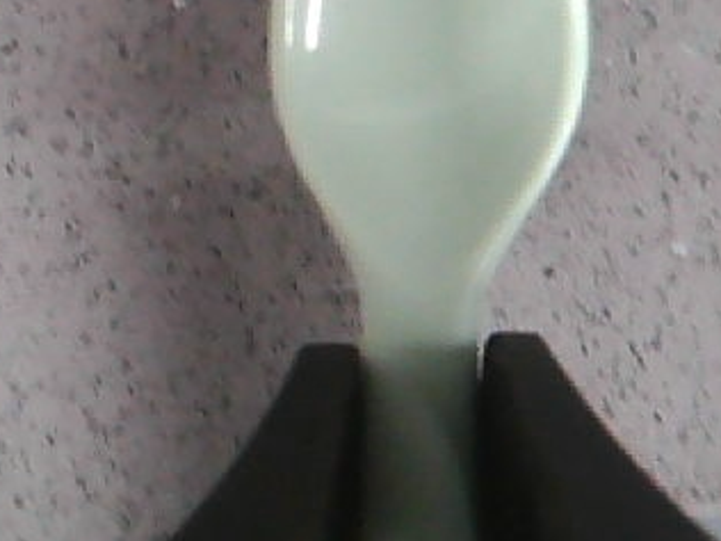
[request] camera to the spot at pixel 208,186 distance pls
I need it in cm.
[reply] 27.8
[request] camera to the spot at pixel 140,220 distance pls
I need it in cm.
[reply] 27.9
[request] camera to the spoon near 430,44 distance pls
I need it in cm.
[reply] 11.9
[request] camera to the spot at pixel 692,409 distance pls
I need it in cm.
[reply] 27.5
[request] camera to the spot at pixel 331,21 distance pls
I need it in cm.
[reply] 11.8
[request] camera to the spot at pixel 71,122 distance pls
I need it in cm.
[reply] 27.9
